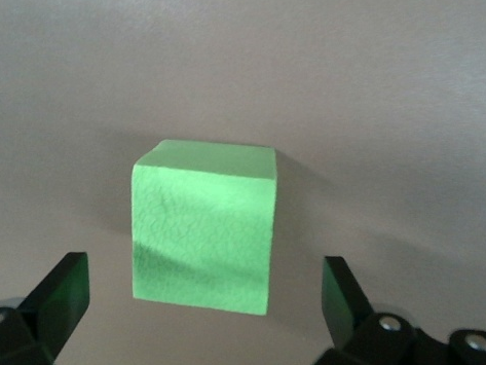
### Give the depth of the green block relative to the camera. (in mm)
163

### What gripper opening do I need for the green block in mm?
58

